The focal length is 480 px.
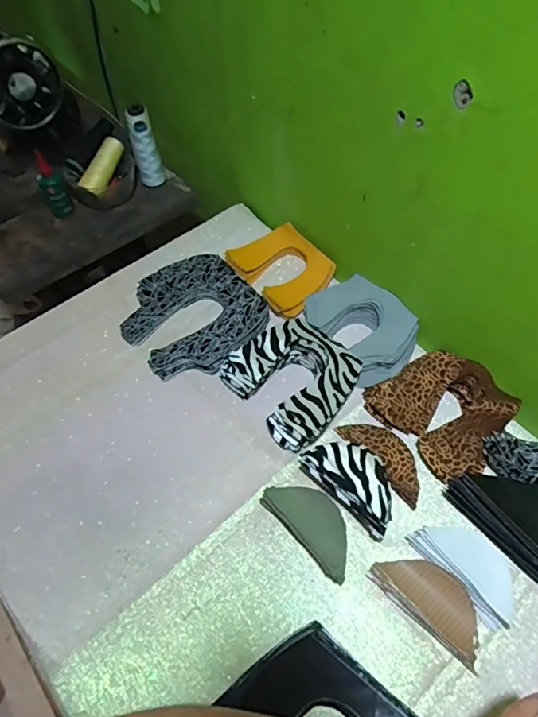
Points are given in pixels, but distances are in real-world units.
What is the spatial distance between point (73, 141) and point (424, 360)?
2.270 feet

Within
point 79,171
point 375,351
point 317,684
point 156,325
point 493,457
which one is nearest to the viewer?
point 317,684

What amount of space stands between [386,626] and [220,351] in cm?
38.3

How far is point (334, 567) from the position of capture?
0.50 meters

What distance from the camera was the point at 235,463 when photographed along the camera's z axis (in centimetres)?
60.6

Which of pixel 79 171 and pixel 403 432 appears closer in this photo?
pixel 403 432

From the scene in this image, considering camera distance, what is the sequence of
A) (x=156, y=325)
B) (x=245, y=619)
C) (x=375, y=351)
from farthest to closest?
(x=156, y=325) > (x=375, y=351) > (x=245, y=619)

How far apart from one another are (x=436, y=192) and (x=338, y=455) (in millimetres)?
307

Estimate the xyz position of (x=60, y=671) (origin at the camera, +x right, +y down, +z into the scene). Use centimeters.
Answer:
(-20.8, 31.2, 47.8)

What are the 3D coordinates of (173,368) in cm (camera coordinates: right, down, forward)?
(-13.4, 1.4, 66.8)

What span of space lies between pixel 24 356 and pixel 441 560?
0.60m

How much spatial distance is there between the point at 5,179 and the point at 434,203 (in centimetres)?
76.3

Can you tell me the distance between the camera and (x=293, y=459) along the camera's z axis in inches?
23.52

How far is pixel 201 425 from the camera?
0.63 meters

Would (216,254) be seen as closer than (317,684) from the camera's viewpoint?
No

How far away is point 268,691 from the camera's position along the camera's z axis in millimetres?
452

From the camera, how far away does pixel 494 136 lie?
43.5 cm

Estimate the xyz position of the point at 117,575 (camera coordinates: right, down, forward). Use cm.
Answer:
(-16.8, 24.1, 53.2)

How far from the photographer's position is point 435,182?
0.51 meters

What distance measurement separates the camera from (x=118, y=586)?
1.725 feet

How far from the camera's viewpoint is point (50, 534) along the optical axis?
56.0 cm

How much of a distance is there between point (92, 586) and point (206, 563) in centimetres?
12.5

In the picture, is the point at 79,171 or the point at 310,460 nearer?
the point at 310,460
